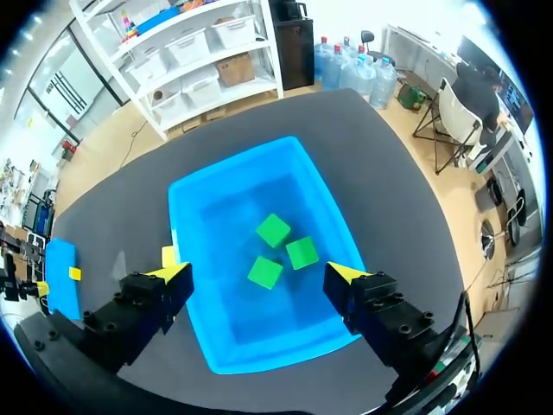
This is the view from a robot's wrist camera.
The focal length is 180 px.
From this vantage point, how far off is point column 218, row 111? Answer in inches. 56.0 inches
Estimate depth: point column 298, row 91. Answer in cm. 141.2 centimetres
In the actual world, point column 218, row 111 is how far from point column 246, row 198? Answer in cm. 145.3 centimetres
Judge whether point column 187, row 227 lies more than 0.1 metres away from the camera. yep
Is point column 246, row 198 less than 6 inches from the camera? nope
